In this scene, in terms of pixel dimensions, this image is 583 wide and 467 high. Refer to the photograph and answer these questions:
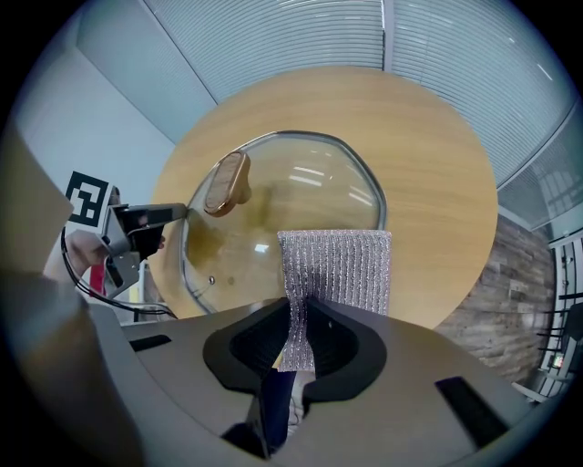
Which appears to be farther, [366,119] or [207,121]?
[207,121]

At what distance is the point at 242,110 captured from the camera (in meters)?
0.320

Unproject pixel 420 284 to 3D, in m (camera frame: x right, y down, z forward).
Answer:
(0.122, 0.051, 0.105)

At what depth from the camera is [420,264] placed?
0.110m

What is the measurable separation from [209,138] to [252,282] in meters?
0.421

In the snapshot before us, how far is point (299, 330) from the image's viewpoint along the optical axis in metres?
0.104

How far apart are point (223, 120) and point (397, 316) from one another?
592mm

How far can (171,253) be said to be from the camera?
19.9 cm

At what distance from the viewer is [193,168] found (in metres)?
0.270

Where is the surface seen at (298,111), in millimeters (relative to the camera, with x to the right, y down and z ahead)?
(2, -264, 240)

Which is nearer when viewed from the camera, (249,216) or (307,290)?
(307,290)

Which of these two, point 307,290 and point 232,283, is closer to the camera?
point 307,290

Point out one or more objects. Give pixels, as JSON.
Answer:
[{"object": "silver mesh scrubbing cloth", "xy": [337, 269]}]

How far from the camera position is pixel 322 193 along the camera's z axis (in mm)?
161

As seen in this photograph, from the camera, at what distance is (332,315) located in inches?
2.87

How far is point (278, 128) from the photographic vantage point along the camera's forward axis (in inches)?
9.14

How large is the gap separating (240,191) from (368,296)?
0.479 ft

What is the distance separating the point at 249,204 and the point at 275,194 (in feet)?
0.132
